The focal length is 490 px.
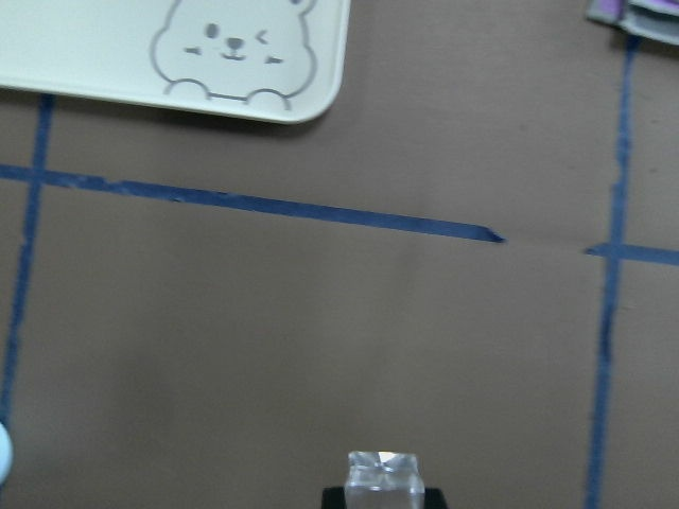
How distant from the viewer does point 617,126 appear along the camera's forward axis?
32.4 cm

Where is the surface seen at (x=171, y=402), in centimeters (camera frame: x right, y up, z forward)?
(-11.1, -9.8, 32.1)

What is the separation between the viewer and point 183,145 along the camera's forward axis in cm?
32.9

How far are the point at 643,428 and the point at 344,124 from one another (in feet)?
0.91

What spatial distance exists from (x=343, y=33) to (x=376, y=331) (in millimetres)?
200

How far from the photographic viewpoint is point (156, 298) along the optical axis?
1.065ft

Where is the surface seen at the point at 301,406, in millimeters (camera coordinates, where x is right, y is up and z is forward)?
(-25, -100, 320)

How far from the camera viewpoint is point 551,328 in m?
0.32

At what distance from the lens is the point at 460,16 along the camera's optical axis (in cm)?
33.0

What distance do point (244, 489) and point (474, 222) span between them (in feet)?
0.75

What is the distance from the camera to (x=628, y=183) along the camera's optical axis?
32.2cm

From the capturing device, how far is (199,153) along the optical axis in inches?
12.92

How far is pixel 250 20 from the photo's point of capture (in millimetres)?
330

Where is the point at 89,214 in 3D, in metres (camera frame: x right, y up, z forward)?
(-0.168, 0.025, 0.328)

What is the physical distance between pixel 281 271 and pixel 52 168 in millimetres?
170

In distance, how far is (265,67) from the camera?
1.078 feet

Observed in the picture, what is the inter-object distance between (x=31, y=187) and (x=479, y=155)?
0.986ft

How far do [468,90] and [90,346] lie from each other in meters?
0.30
